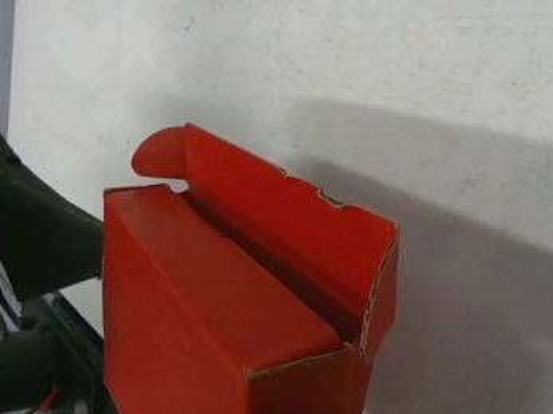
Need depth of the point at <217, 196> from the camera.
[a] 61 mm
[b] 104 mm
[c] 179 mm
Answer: c
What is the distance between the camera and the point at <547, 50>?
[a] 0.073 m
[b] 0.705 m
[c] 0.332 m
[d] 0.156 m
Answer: d
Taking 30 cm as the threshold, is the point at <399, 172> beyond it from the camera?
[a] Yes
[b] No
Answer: b
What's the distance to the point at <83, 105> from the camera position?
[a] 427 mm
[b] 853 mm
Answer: a
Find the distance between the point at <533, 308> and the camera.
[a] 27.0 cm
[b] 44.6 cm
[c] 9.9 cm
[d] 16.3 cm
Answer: d
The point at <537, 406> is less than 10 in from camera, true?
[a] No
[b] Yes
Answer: b
